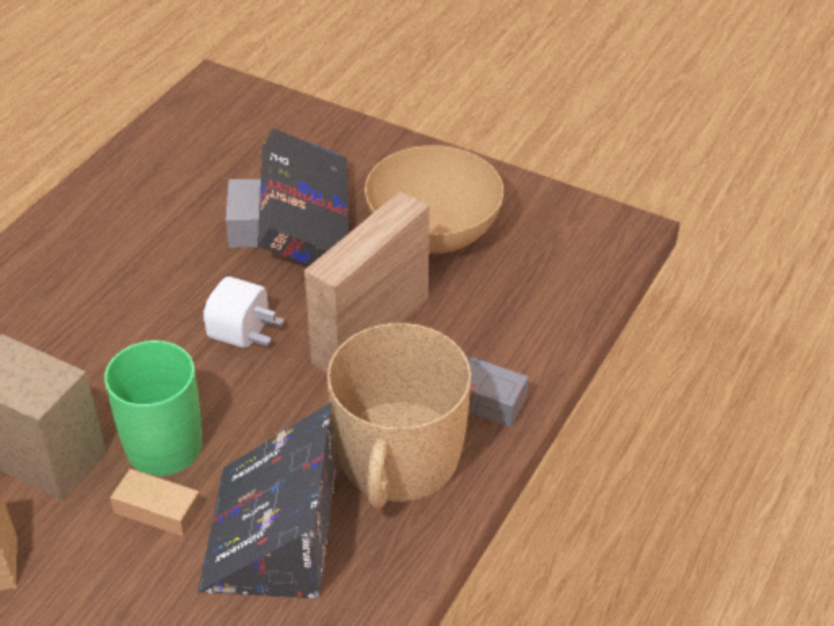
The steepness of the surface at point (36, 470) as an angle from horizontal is 90°.
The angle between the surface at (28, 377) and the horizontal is 0°.
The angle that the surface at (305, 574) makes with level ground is 90°.
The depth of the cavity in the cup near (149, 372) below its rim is 7.7 cm.
